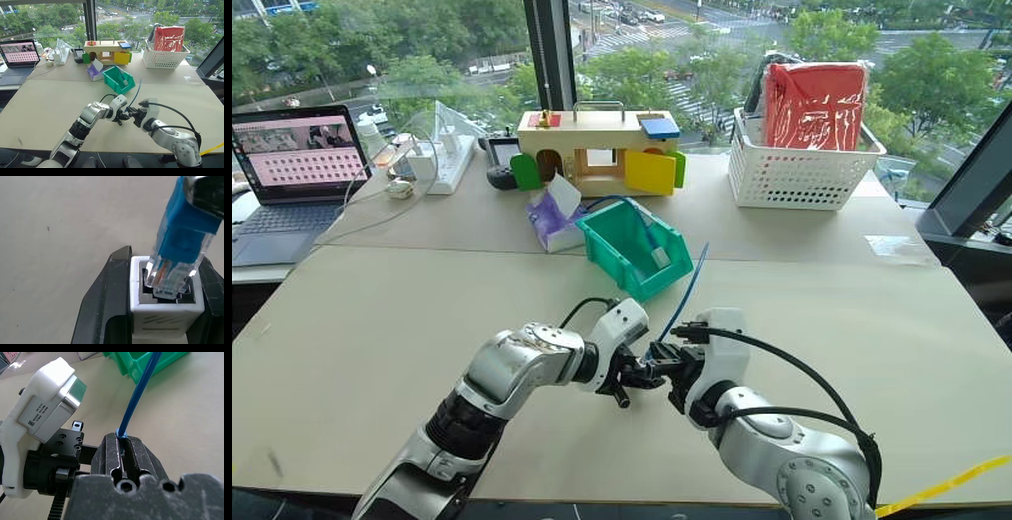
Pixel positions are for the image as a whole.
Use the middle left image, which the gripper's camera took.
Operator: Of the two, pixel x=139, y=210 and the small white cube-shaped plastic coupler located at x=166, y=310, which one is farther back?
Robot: Pixel x=139, y=210
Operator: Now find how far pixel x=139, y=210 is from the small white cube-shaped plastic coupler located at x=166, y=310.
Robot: Approximately 64 mm
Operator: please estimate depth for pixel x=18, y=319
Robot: Approximately 92 mm
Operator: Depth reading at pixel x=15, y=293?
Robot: Approximately 95 mm
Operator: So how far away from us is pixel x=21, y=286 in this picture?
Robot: Approximately 96 mm
